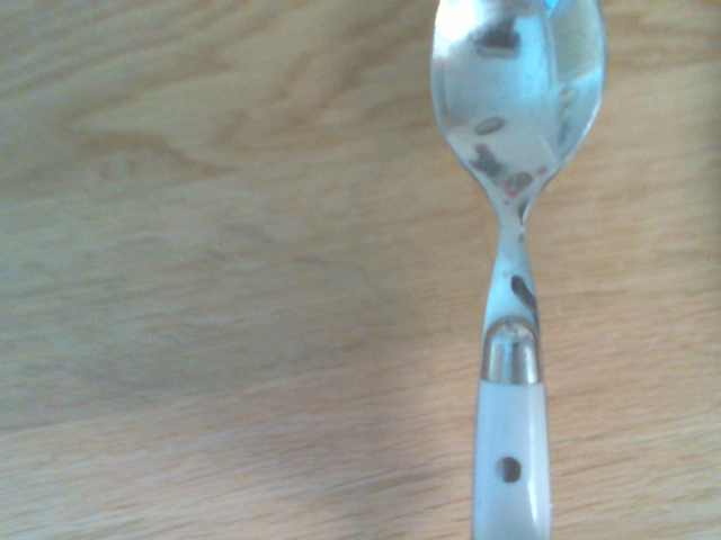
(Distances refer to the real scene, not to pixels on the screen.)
how far away is the point at (x=461, y=231) from the point at (x=81, y=294)
No need to be exact.
Around 4 inches
For the log: distance between the point at (x=614, y=312) and the point at (x=100, y=264)? No need to be exact.
Around 5 inches
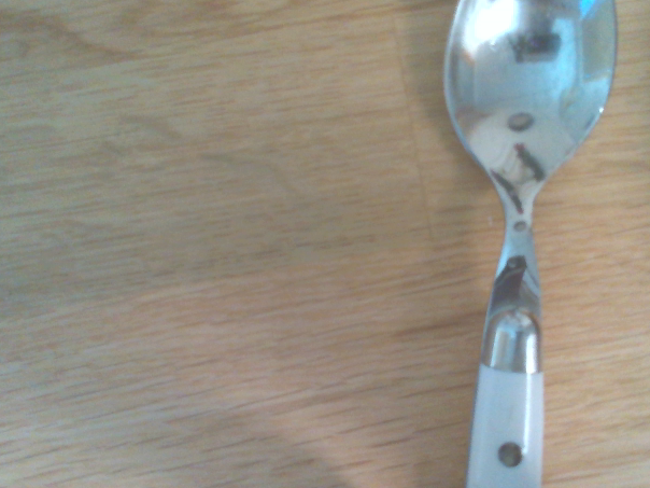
how far away is the spoon @ (x=518, y=201) from the point at (x=121, y=235)
No need to be exact.
Around 3 inches
For the log: distance between the point at (x=16, y=417) and the point at (x=593, y=111)? No need to be exact.
Around 5 inches
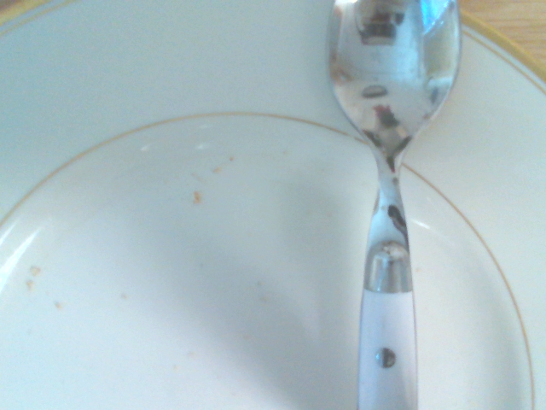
how far away is the point at (x=177, y=128) from the point at (x=123, y=172)
No need to be exact.
Around 1 inch
For the log: distance between the point at (x=217, y=189) and the plate @ (x=196, y=282)? No need to be exact.
Around 1 inch
